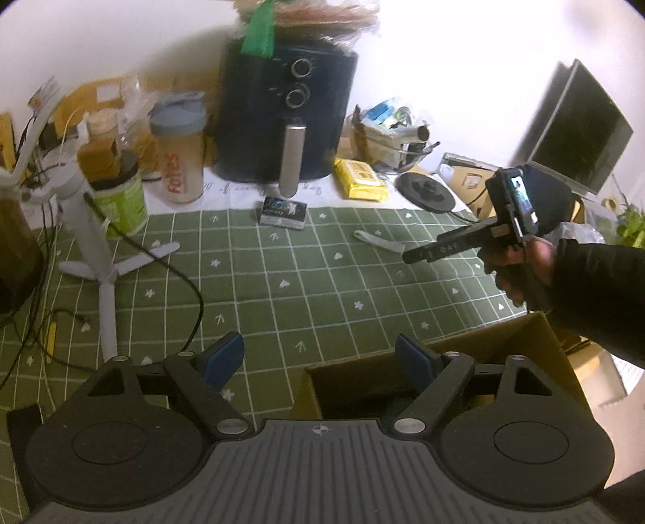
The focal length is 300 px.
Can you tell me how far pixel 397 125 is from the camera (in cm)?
58.9

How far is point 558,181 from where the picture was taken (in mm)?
639

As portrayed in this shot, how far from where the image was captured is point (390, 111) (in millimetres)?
578

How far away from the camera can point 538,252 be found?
0.278 meters

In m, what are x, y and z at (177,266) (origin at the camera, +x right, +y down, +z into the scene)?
(-0.207, -0.003, 0.402)

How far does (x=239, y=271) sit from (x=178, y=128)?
229 mm

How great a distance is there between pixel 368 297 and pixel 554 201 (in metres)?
0.682

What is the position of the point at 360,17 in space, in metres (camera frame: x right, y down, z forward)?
(0.061, -0.383, 0.335)

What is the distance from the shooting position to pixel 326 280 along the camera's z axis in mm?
443

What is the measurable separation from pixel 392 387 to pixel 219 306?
243 millimetres

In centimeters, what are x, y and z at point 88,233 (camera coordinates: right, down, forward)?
(-26.0, -4.0, 26.1)

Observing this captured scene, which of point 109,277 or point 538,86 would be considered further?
point 538,86

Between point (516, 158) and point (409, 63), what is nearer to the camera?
point (409, 63)

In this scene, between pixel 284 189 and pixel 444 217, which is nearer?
pixel 284 189

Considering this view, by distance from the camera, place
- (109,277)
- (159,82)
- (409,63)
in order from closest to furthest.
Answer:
(109,277)
(159,82)
(409,63)

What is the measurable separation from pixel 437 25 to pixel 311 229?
2.548 ft

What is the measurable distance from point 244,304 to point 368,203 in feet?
1.121

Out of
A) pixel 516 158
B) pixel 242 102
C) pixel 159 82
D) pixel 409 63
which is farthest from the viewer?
pixel 516 158

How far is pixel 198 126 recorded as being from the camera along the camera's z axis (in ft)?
1.253

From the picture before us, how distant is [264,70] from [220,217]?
10.09 inches

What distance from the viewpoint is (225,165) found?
53.1cm

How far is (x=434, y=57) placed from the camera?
0.720 meters

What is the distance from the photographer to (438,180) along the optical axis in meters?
0.736
